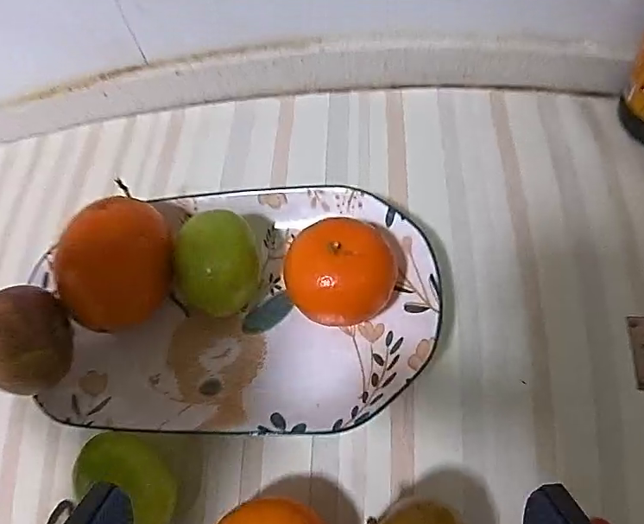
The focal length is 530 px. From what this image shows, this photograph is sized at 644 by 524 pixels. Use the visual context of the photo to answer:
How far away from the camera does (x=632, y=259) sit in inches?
12.61

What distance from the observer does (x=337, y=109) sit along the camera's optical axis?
41.4cm

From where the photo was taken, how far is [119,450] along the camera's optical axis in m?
0.255

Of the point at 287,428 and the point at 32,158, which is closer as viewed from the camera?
the point at 287,428

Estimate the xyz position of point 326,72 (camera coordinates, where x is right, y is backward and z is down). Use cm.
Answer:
(0.4, -41.0, -15.2)

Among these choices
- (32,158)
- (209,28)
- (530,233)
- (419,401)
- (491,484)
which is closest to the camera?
(491,484)

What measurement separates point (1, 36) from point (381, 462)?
43.9 centimetres

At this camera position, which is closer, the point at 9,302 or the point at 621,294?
the point at 9,302

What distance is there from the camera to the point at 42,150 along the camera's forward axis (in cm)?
45.1

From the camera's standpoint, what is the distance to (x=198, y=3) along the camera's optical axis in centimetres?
36.6

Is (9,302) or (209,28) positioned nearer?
(9,302)

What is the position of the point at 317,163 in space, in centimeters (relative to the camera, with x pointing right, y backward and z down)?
(-0.3, -38.9, -7.2)

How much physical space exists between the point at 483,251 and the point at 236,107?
23.2 cm

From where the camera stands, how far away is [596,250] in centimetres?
32.7

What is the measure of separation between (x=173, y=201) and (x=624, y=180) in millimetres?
323

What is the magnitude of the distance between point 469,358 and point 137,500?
0.659 feet

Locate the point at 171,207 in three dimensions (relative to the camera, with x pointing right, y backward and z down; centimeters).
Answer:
(-10.1, -35.4, -3.9)

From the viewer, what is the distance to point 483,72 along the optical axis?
0.399 meters

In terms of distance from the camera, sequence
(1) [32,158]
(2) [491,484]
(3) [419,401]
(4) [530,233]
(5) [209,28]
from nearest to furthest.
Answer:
1. (2) [491,484]
2. (3) [419,401]
3. (4) [530,233]
4. (5) [209,28]
5. (1) [32,158]

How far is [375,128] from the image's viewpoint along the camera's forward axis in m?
0.399

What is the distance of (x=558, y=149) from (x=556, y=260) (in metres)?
0.099

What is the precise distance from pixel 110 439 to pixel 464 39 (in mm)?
368

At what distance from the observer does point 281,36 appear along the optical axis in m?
0.396
